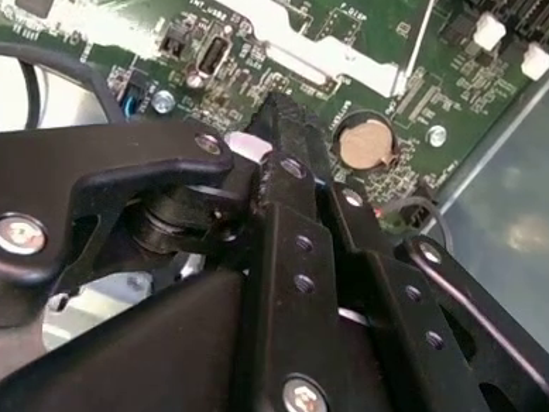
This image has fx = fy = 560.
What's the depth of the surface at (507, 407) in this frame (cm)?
10.2 cm
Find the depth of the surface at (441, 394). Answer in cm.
7.7 cm
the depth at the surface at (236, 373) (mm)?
70 mm
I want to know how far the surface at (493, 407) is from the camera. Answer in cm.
10.4 cm
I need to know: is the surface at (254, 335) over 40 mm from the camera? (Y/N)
Y
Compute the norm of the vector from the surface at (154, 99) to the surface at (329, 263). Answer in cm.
11.9 cm
